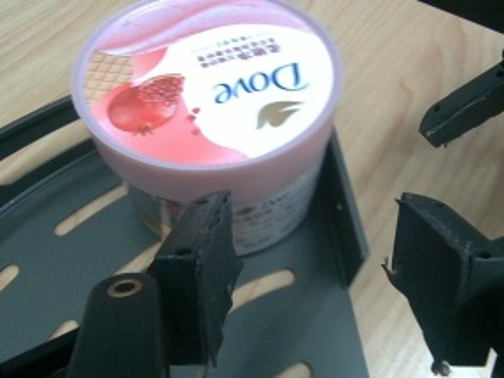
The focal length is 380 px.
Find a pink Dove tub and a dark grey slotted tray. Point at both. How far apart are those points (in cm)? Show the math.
Pink Dove tub: at (207, 81), depth ≈ 13.3 cm
Dark grey slotted tray: at (291, 328), depth ≈ 16.0 cm
Offset across the image ≈ 9.9 cm
Depth offset = 16.0 - 13.3 = 2.7 cm
Distance = sqrt(offset across the image^2 + depth offset^2) = sqrt(9.9^2 + 2.7^2) = 10.3 cm
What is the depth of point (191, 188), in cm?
12.3
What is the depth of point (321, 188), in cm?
18.6
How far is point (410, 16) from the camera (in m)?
0.279
